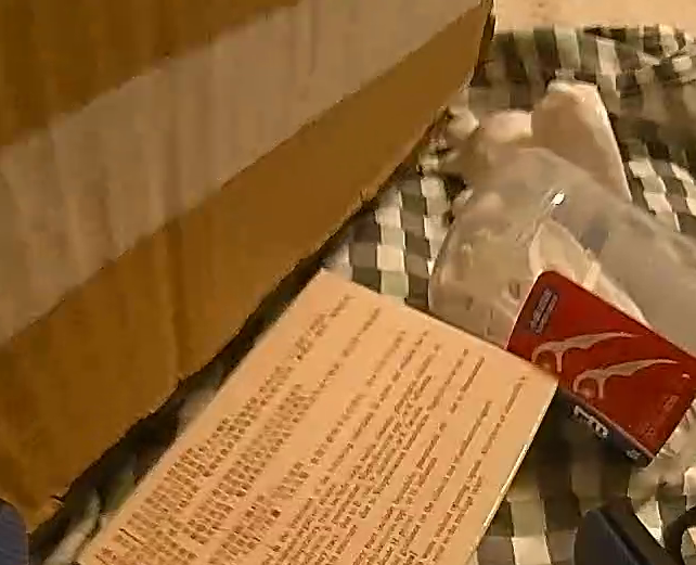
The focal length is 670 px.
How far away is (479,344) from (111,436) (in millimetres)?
94

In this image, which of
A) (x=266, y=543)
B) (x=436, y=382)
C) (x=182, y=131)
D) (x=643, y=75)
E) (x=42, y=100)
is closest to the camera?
(x=42, y=100)

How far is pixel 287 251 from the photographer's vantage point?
0.537 feet

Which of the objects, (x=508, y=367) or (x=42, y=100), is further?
(x=508, y=367)

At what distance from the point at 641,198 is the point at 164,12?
8.31 inches

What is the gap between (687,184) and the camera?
0.246 meters

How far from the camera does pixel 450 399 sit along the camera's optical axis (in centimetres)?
15.9

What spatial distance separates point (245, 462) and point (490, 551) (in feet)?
0.225

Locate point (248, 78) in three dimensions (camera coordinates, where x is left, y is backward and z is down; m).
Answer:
(0.016, -0.109, -0.035)

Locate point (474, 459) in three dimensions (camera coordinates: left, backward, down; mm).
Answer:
(-29, -149, 40)

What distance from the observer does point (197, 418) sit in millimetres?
155

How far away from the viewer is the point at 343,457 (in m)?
0.149

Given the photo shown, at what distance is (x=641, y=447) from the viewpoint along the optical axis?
0.511 feet

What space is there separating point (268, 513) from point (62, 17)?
0.110 meters

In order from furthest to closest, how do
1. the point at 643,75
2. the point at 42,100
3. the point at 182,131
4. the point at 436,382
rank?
1. the point at 643,75
2. the point at 436,382
3. the point at 182,131
4. the point at 42,100

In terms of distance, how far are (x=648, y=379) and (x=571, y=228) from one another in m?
0.042

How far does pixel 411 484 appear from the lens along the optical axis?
0.145 metres

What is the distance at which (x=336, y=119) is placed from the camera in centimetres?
15.1

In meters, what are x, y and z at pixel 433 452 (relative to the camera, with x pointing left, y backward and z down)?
(-0.020, -0.150, 0.039)

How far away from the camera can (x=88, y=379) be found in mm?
110

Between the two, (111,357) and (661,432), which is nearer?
(111,357)

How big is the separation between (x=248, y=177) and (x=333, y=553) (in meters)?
0.080

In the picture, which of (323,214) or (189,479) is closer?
(189,479)
